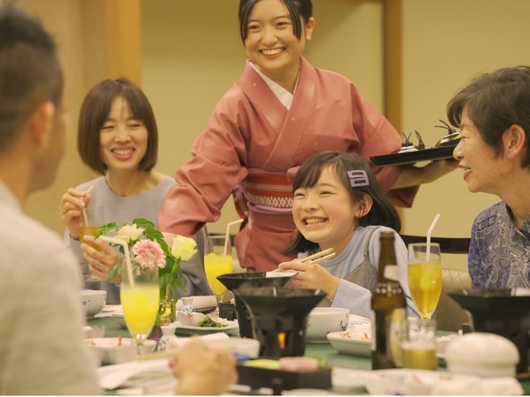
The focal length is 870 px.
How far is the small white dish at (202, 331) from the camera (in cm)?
217.6
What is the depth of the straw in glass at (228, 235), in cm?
263.9
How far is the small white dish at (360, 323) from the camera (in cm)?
215.6
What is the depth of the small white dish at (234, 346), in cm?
156.2
